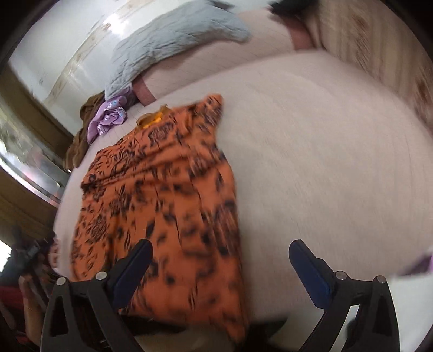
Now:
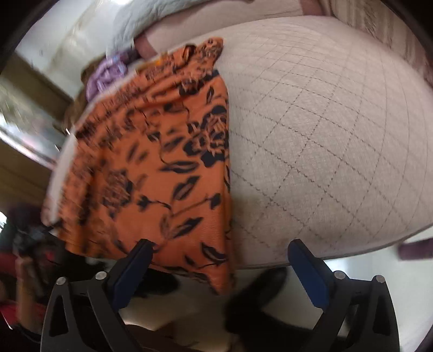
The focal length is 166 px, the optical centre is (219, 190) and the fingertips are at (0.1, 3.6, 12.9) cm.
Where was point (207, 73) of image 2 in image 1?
[213, 155]
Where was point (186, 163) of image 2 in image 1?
[204, 251]
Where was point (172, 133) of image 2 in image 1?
[187, 218]
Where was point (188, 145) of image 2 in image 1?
[203, 234]
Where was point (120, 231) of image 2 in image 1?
[147, 297]
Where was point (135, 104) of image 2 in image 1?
[143, 175]
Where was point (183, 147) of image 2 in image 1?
[199, 235]
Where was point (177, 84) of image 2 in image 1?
[183, 157]
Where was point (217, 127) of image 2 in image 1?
[229, 221]
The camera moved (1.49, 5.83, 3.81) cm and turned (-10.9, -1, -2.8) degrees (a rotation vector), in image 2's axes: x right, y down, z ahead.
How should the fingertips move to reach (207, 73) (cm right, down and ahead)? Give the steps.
Match in image 1: (213, 155)
Lens distortion: too large to triangulate
Depth by eye ≈ 19.0 cm
Right of the camera ≈ -1.7 cm
Down from the camera ≈ -16.4 cm
From the fingertips = (right, down, depth) − fingertips = (-1.7, -16.4, 19.0) − (0.1, 3.6, 12.9) = (-1.8, -20.0, 6.1) cm
Between the fingers? no
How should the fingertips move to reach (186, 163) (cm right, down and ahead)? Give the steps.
Match in image 1: (204, 251)
Lens distortion: too large to triangulate
Depth by eye ≈ 15.1 cm
Right of the camera = (x − centre x) × depth / focal length = (186 − 219) × 15.1 / 166 = -3.0 cm
Down from the camera = (y − centre y) × depth / focal length = (163 − 190) × 15.1 / 166 = -2.5 cm
From the fingertips = (right, down, depth) − fingertips = (-3.0, -2.5, 15.1) − (0.1, 3.6, 12.9) = (-3.1, -6.1, 2.2) cm
Between the fingers? no
